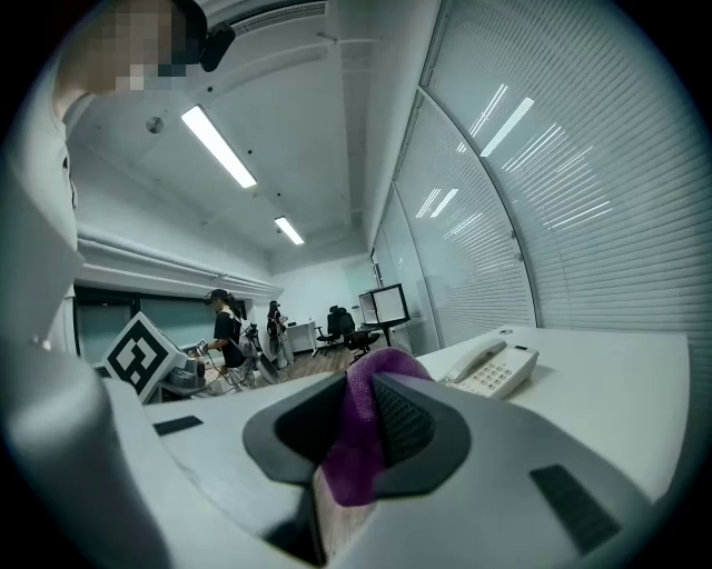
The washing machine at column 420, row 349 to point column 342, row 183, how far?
No washing machine visible

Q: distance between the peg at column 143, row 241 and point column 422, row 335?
Not visible

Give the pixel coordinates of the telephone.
column 493, row 369

